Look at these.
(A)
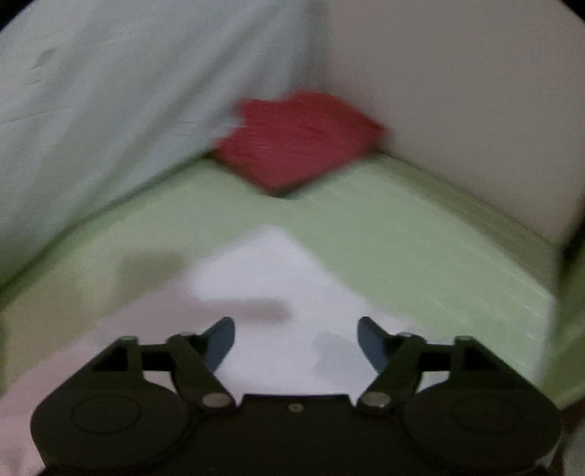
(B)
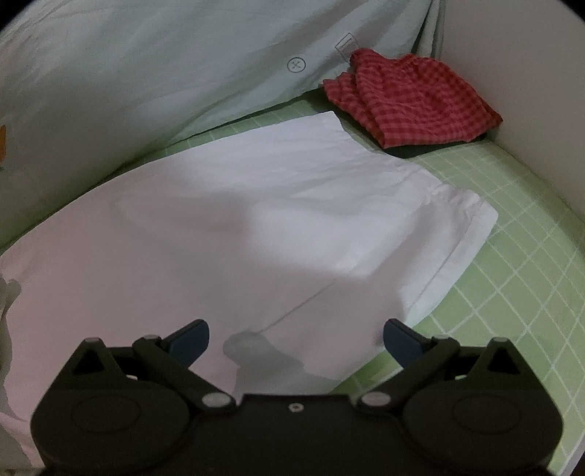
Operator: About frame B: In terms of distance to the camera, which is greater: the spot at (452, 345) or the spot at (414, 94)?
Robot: the spot at (414, 94)
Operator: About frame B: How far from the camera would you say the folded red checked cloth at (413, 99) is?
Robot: 33.1 cm
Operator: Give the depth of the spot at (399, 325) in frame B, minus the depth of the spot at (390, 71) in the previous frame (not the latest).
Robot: -25.8 cm
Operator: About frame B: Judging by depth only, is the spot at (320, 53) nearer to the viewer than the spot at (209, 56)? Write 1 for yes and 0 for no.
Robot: 0
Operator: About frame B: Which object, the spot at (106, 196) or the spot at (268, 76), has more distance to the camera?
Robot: the spot at (268, 76)
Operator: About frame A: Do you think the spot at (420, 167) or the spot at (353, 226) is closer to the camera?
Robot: the spot at (353, 226)
